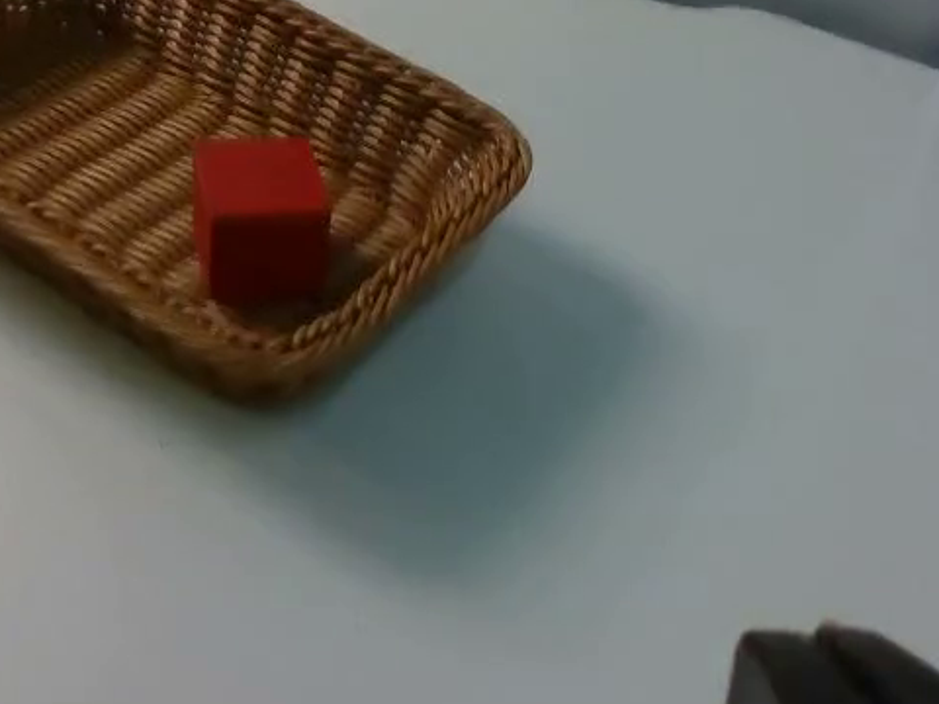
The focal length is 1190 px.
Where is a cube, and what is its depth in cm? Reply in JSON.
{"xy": [261, 212], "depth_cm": 49.2}
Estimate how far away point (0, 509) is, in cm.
45.5
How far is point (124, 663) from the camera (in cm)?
41.9
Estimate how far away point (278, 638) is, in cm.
43.3
